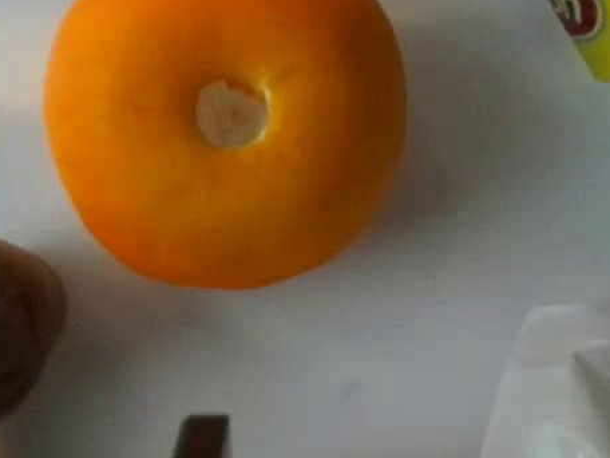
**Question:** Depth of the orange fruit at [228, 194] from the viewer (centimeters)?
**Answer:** 20.0 centimeters

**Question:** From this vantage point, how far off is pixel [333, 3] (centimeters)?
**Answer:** 20.6 centimeters

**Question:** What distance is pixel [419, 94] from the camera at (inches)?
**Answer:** 9.8 inches

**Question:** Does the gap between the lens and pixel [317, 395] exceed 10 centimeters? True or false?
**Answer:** true

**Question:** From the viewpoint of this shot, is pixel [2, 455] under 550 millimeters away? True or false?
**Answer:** true

